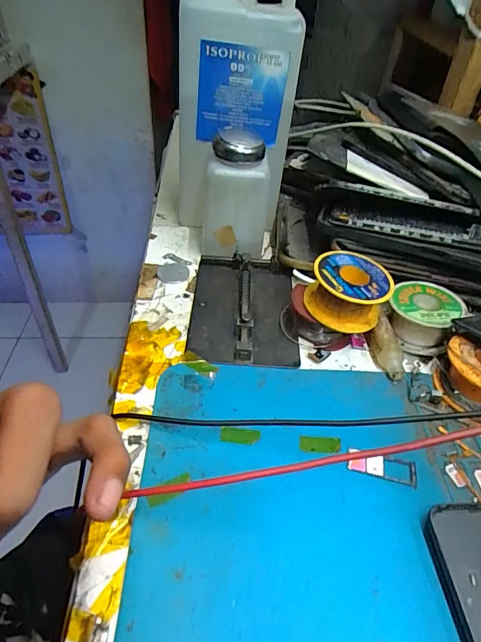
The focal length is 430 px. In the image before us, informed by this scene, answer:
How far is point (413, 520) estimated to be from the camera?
22.0cm

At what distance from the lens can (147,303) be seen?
33.0cm

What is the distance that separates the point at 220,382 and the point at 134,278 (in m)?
1.45

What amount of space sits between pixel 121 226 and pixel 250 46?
1.31 meters

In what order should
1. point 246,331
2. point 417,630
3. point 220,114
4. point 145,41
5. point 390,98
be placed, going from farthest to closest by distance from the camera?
point 145,41 → point 390,98 → point 220,114 → point 246,331 → point 417,630

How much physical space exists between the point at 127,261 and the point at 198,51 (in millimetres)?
1349

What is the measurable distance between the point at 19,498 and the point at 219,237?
281mm

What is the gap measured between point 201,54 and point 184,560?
345 mm

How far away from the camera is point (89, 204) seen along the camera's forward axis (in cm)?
148.1

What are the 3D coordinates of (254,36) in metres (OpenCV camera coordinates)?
(0.010, -0.208, 0.307)

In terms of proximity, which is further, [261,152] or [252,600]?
[261,152]

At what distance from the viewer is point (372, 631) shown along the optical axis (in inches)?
7.31

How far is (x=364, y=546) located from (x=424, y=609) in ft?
0.11

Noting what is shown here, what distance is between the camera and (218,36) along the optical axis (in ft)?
1.04

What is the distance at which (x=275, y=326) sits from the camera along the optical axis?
0.32 m

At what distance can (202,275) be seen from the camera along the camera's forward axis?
36.4 cm

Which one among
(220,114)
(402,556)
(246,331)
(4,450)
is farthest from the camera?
(220,114)

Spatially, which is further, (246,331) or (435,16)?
(435,16)

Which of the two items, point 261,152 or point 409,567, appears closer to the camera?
point 409,567

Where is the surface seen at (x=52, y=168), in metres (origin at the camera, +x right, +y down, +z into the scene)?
(-0.618, -0.502, 1.391)

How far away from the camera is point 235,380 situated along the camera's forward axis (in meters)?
0.28

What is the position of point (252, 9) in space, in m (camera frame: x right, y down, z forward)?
(0.009, -0.227, 0.305)

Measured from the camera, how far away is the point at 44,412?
12.0 cm
